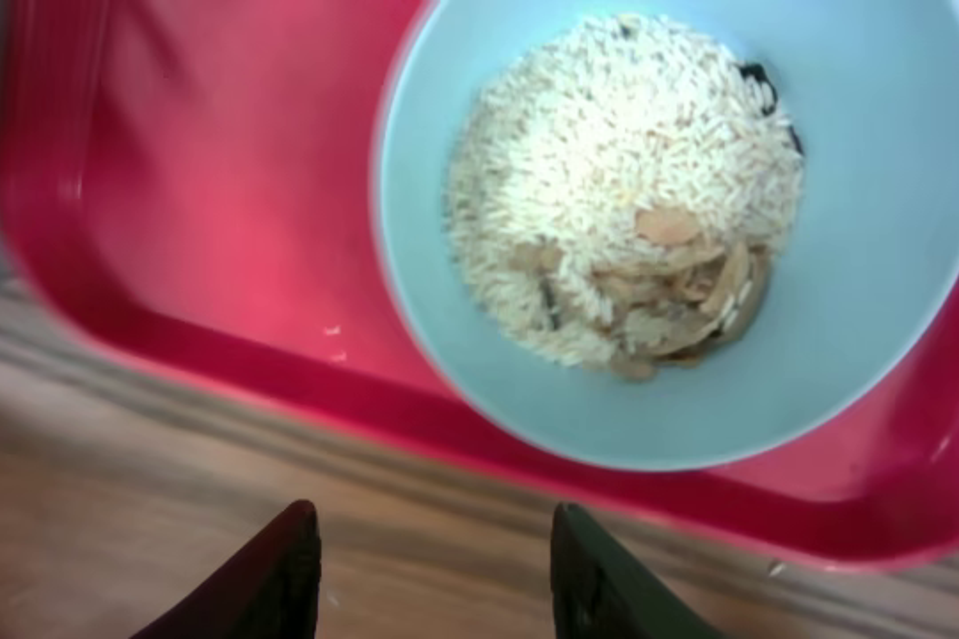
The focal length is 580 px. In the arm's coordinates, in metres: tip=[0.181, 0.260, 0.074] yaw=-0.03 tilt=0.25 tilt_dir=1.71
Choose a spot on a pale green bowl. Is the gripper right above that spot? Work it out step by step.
Pale green bowl: at (869, 61)
Where the gripper would land: (448, 378)
Gap right in the image ~ 0.094 m
Gap up in the image ~ 0.085 m
Image right, in the arm's axes = (cos(yaw), sin(yaw)) = (cos(-0.03), sin(-0.03)) = (1.000, -0.030)
Image up, in the arm's axes = (-sin(yaw), cos(yaw)) = (0.030, 1.000)
Move = gap right * image right + gap up * image up = 0.094 * (1.000, -0.030) + 0.085 * (0.030, 1.000) = (0.097, 0.082) m
Goal = tip + move = (0.181, 0.260) + (0.097, 0.082) = (0.278, 0.342) m
Length of the move = sqrt(0.097**2 + 0.082**2) = 0.127 m
Lined up (within 0.02 m)? 0.127 >= 0.02, so no
